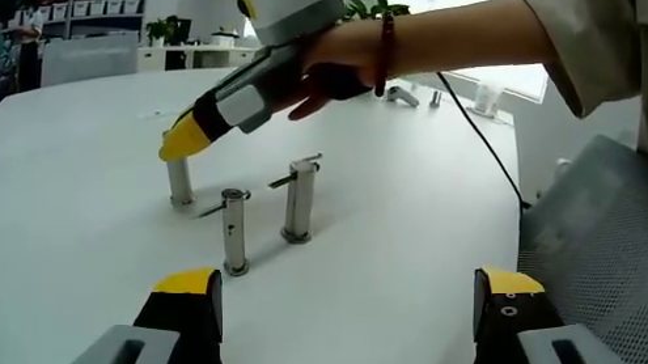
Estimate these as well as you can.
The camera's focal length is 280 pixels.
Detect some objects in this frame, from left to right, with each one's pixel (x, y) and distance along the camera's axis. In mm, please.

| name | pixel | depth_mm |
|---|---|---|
| white cabinet | [149, 59] | 2230 |
| green potted plant | [164, 30] | 2596 |
| metal cylinder | [181, 190] | 217 |
| metal cylinder | [236, 263] | 167 |
| white cabinet | [238, 58] | 3102 |
| metal cylinder | [296, 229] | 213 |

